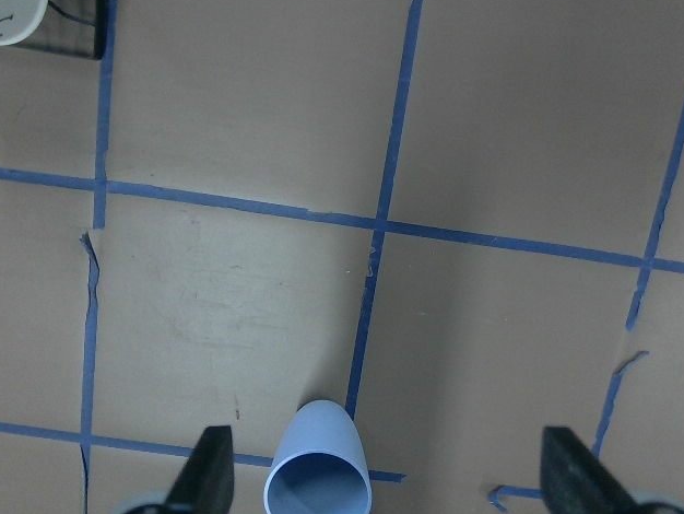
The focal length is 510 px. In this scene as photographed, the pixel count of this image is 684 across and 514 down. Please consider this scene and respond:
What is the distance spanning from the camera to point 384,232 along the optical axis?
0.442 m

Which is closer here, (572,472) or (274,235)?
(572,472)

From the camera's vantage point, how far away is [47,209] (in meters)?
0.436

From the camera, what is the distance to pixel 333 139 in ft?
1.400

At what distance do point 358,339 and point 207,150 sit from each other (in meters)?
0.212

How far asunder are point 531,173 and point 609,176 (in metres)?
0.067

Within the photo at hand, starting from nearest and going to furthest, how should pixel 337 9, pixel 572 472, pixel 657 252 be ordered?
pixel 572 472, pixel 337 9, pixel 657 252

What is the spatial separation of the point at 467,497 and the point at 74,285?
0.416 meters

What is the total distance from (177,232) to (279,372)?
0.155 meters

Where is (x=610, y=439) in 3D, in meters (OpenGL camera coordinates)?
(0.256, -0.174, -0.482)

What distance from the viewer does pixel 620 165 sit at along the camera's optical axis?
0.433 m

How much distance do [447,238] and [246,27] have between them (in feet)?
0.794

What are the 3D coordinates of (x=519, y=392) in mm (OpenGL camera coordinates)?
(166, -126, -472)

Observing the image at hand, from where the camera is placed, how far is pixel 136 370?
0.465 metres

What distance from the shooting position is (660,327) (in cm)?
46.2

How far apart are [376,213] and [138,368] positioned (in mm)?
258

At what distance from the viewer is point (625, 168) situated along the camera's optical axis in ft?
1.422

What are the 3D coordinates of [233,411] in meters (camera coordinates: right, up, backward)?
(-0.102, -0.144, -0.474)

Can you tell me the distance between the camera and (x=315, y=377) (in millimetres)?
468

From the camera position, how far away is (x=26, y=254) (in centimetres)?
44.3

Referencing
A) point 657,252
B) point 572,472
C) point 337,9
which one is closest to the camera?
point 572,472

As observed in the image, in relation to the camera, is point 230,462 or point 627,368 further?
point 627,368

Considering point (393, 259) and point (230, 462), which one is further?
point (393, 259)
